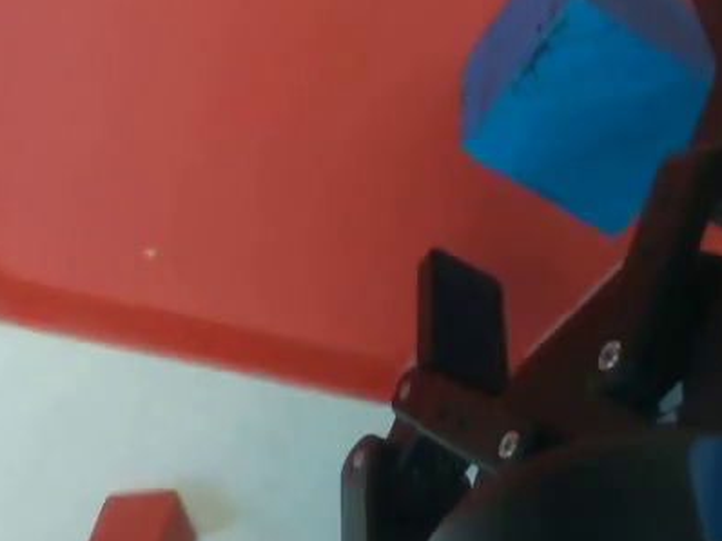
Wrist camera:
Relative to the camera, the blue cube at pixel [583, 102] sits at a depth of 24.0 cm.
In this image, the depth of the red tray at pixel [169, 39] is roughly 31.7 cm.
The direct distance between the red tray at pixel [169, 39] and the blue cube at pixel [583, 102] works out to 13.1 cm.
